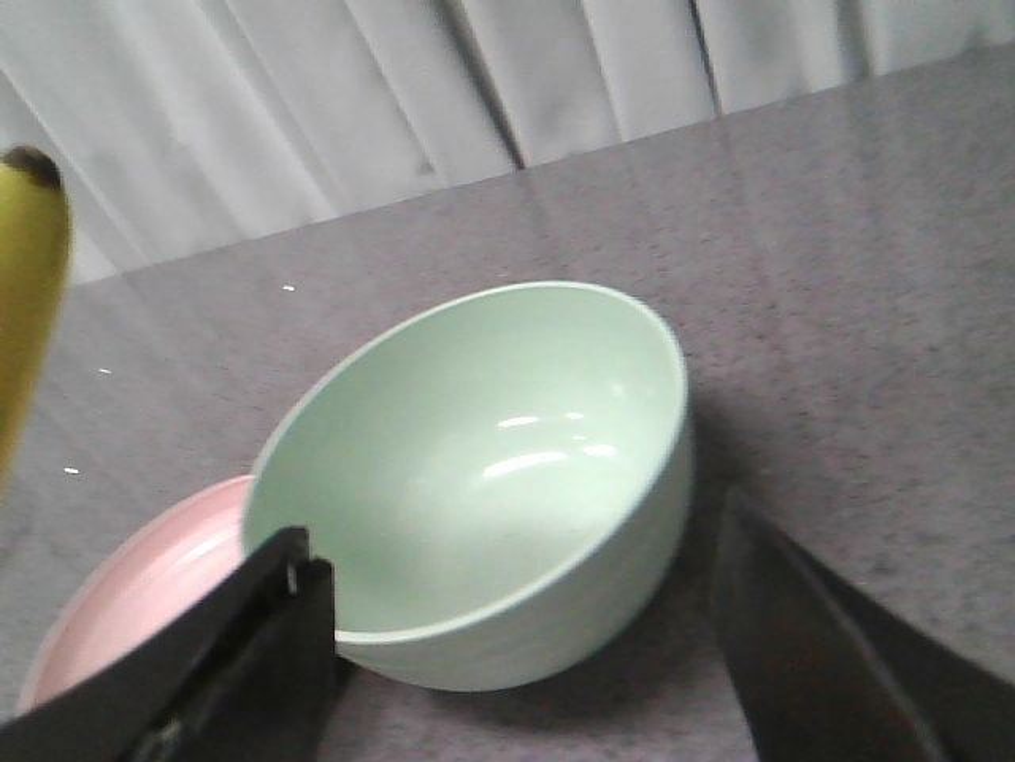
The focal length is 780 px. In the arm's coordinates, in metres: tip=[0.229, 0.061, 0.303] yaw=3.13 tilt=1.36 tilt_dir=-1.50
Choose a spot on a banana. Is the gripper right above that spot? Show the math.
Banana: pixel (34, 199)
Spot straight below the gripper: below the image
Error right in the image ≈ -0.129 m
Error up in the image ≈ 0.137 m
Image right, in the arm's axes = (cos(yaw), sin(yaw)) = (cos(3.13), sin(3.13)) = (-1.000, 0.012)
Image up, in the arm's axes = (-sin(yaw), cos(yaw)) = (-0.012, -1.000)
Move = error right × image right + error up × image up = -0.129 × (-1.000, 0.012) + 0.137 × (-0.012, -1.000) = (0.127, -0.139) m
Target = tip + move = (0.229, 0.061) + (0.127, -0.139) = (0.356, -0.078) m
Length of the move = √(0.127² + (-0.139)²) = 0.188 m
Lined up (within 0.02 m)? 0.188 ≥ 0.02, so no
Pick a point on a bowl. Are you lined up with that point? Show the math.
Bowl: pixel (484, 469)
Spot straight below the gripper: below the image
Error right in the image ≈ -0.079 m
Error up in the image ≈ 0.234 m
Image right, in the arm's axes = (cos(yaw), sin(yaw)) = (cos(3.13), sin(3.13)) = (-1.000, 0.012)
Image up, in the arm's axes = (-sin(yaw), cos(yaw)) = (-0.012, -1.000)
Move = error right × image right + error up × image up = -0.079 × (-1.000, 0.012) + 0.234 × (-0.012, -1.000) = (0.076, -0.235) m
Target = tip + move = (0.229, 0.061) + (0.076, -0.235) = (0.305, -0.174) m
Length of the move = √(0.076² + (-0.235)²) = 0.247 m
Lined up (within 0.02 m)? 0.247 ≥ 0.02, so no
